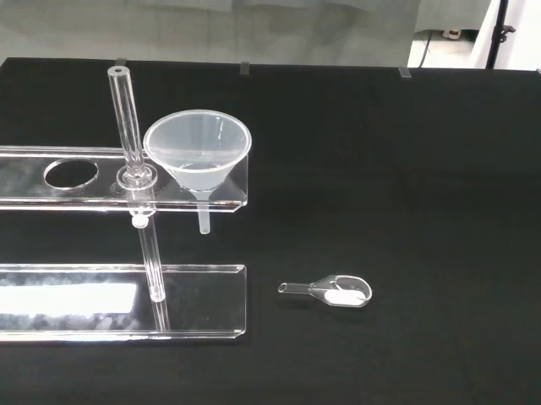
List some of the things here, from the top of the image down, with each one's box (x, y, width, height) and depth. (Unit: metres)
black tripod: [486, 0, 30, 69], 1.235 m
clear acrylic funnel stand: [0, 66, 251, 276], 0.463 m
clear plastic funnel: [144, 110, 107, 124], 0.467 m
clear glass scoop: [278, 275, 94, 33], 0.596 m

